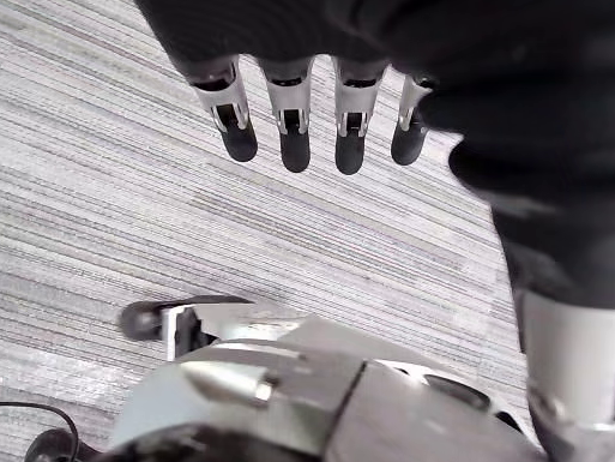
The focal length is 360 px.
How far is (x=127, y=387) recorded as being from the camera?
527 mm

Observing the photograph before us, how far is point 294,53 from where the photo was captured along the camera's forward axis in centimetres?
8.2

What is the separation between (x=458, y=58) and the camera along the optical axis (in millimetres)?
59

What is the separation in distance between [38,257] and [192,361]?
0.52 metres

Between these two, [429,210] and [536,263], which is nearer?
[536,263]

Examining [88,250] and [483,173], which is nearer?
[483,173]

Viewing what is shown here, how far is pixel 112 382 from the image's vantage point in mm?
525

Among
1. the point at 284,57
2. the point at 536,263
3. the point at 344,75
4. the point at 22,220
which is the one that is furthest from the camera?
the point at 22,220

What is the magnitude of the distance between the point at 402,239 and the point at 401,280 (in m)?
0.08

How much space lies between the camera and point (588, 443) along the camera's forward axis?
72 mm

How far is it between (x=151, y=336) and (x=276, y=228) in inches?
9.70

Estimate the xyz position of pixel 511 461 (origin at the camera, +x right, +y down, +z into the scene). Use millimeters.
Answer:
(49, 56, 81)

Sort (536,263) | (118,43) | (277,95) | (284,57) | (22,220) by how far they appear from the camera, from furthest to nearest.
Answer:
(118,43) > (22,220) > (277,95) > (284,57) > (536,263)

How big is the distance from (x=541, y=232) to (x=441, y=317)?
66.5 cm

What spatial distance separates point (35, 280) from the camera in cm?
52.5

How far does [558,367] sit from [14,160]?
671 millimetres

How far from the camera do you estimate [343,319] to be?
61.7 centimetres

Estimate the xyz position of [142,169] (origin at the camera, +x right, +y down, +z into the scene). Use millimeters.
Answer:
(-250, -92, 581)

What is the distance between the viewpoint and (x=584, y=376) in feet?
0.21

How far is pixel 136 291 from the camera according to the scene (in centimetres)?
55.1

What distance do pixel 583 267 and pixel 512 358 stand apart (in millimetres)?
776

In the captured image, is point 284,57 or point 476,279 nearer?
point 284,57

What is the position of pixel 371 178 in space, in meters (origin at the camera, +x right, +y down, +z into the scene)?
(0.120, -0.099, 0.680)
